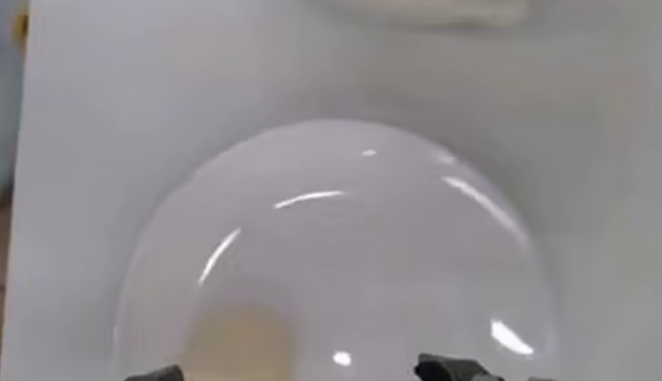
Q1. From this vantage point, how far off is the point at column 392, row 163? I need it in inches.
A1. 16.6 inches.

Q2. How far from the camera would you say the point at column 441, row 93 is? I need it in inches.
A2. 17.7 inches.

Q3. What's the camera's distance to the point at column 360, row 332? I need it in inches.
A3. 16.3 inches.

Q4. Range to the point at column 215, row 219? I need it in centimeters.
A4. 39.5 centimeters.

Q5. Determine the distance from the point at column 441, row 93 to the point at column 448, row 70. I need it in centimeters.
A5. 1.8 centimeters.

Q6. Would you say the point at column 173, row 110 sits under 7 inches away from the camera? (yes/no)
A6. No.

